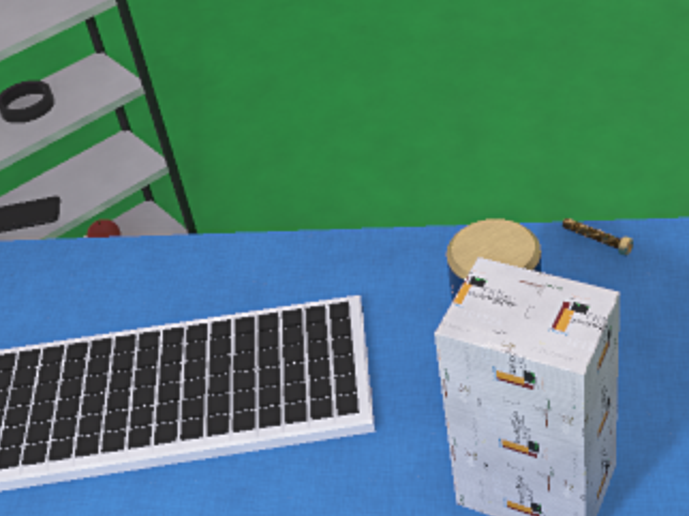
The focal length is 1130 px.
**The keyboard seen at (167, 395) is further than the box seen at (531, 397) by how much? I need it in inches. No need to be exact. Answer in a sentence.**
The extra depth of the keyboard seen at (167, 395) over the box seen at (531, 397) is 8 inches.

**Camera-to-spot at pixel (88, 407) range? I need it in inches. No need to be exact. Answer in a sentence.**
The spot at pixel (88, 407) has a depth from the camera of 34 inches.

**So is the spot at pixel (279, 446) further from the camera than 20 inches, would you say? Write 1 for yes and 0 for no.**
1

